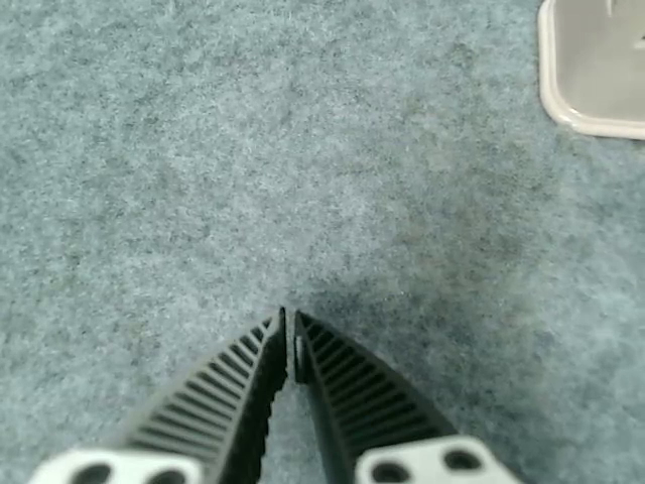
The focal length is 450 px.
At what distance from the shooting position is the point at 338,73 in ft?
0.595

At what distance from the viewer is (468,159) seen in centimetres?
16.9

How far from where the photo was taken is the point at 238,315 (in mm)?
152

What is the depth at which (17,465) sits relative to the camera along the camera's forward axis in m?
0.139

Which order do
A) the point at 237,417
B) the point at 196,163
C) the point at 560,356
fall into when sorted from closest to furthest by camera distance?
the point at 237,417, the point at 560,356, the point at 196,163

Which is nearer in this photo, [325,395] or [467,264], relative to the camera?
[325,395]

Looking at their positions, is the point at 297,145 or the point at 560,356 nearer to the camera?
the point at 560,356

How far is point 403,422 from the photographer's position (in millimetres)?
85

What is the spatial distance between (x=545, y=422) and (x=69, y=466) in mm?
131

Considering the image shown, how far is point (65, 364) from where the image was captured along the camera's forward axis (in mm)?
149

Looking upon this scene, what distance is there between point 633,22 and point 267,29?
151mm

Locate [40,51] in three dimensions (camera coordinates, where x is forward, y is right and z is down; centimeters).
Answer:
(18.7, -11.5, -7.9)

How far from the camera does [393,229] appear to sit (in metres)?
0.161

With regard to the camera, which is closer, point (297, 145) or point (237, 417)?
point (237, 417)

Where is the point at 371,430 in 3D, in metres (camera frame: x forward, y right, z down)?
(0.083, 0.009, 0.034)

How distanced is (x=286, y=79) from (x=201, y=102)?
3.5 cm

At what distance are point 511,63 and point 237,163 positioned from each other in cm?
11.6

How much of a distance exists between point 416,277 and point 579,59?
0.372ft

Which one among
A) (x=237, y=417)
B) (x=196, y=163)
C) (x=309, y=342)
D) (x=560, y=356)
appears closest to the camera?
(x=237, y=417)

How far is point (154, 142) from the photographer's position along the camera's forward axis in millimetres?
173

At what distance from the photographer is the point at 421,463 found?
71 mm

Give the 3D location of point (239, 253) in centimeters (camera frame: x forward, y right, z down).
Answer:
(15.9, -2.8, 0.4)

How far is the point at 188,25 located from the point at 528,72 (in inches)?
5.47
